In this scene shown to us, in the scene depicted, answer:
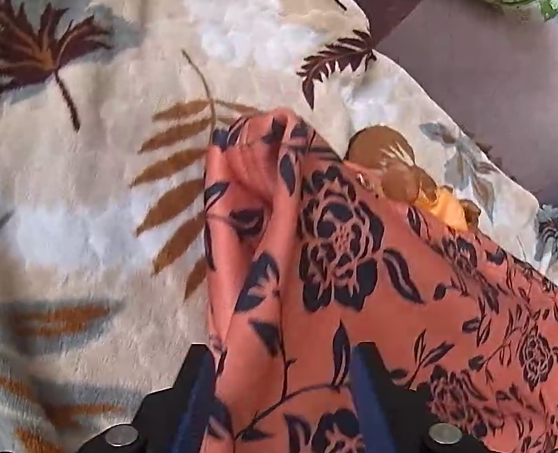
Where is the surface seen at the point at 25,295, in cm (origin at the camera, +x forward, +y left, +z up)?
(16.0, 10.9, -2.9)

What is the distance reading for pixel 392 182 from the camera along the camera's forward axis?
337mm

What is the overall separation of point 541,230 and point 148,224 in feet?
1.959

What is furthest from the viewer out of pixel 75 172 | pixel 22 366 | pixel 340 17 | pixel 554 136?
pixel 554 136

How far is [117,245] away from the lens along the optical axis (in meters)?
0.197

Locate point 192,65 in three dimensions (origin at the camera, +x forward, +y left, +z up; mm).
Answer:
(270, 58, 108)

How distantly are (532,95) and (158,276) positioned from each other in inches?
20.70

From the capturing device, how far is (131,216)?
20.7 cm

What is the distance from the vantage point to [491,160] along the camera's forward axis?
0.506 m

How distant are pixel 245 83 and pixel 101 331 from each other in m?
0.201

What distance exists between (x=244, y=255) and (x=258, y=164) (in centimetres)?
4.9

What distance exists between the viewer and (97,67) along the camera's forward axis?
0.723 ft

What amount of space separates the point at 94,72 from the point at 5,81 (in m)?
0.052

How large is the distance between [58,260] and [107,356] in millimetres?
48

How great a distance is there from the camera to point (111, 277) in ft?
0.619

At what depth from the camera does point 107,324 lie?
0.591ft

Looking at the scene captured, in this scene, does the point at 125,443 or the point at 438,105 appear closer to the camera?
the point at 125,443

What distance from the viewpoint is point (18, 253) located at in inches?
6.45

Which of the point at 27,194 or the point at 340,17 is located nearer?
the point at 27,194

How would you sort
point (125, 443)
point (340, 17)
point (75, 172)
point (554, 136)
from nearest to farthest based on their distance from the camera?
point (125, 443) < point (75, 172) < point (340, 17) < point (554, 136)

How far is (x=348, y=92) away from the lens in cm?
37.7

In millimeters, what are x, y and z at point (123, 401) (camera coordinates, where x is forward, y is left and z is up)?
(170, 69, -77)
